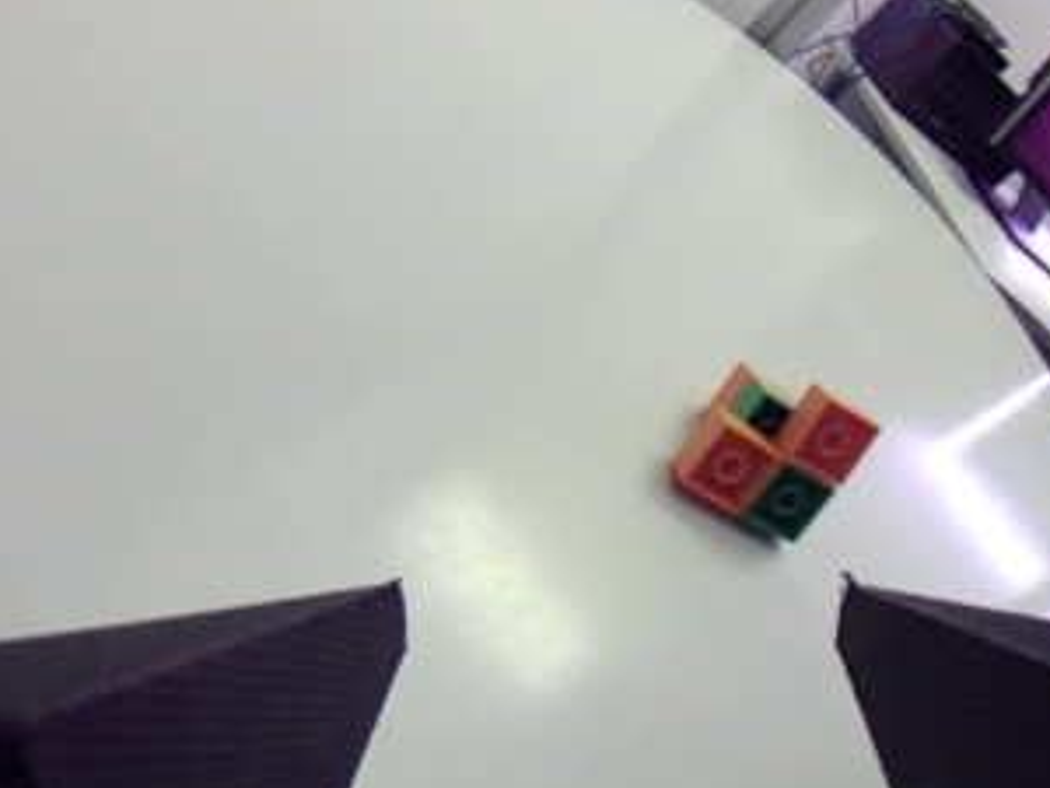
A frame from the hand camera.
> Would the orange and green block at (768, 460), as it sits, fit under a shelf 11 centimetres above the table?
Yes
